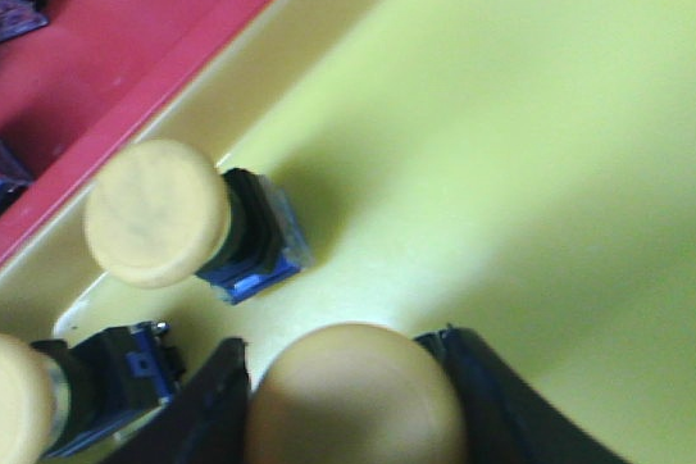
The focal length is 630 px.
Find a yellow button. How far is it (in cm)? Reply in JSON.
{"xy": [157, 212], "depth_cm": 15.7}
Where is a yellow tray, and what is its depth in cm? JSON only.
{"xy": [497, 110], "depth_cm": 21.9}
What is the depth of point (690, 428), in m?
0.188
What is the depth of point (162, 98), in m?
0.214
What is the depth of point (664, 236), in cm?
19.9
